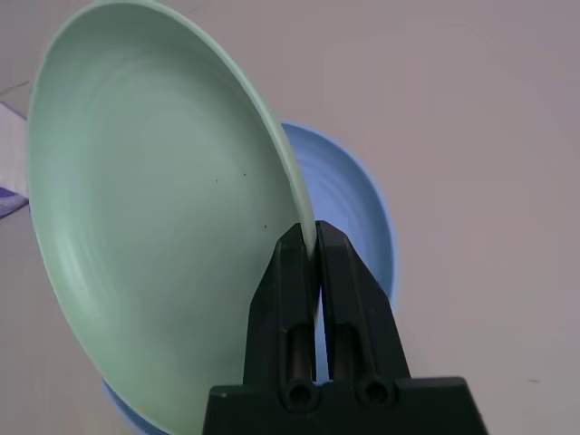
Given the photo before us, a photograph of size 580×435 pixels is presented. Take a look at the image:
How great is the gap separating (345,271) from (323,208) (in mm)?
120

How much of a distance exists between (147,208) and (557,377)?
209 mm

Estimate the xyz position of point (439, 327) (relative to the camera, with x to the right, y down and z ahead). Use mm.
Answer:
(80, 57, 183)

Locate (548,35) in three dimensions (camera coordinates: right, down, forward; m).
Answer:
(0.166, -0.115, 0.223)

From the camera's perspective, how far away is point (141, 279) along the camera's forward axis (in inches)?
7.39

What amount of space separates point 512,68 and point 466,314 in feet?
0.519

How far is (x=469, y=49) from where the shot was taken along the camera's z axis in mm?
236

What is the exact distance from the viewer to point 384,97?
9.51 inches

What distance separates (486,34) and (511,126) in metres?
0.073

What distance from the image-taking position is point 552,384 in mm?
162

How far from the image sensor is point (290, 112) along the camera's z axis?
10.16 inches

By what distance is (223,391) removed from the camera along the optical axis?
6.4 centimetres

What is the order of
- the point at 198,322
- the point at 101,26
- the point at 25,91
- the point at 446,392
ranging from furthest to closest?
the point at 25,91 → the point at 198,322 → the point at 101,26 → the point at 446,392

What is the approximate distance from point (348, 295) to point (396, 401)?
3.0 cm

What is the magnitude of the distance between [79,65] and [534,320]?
9.56 inches

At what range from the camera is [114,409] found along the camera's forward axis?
21.7cm

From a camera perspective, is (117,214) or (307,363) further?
(117,214)

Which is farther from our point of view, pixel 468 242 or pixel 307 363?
pixel 468 242

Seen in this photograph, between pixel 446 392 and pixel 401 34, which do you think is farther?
pixel 401 34

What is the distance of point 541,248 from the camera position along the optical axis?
0.600 ft

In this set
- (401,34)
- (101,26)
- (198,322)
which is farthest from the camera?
(401,34)

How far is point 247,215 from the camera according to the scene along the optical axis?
0.143 metres

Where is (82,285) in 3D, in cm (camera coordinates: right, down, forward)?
(-11.3, 3.8, 19.7)
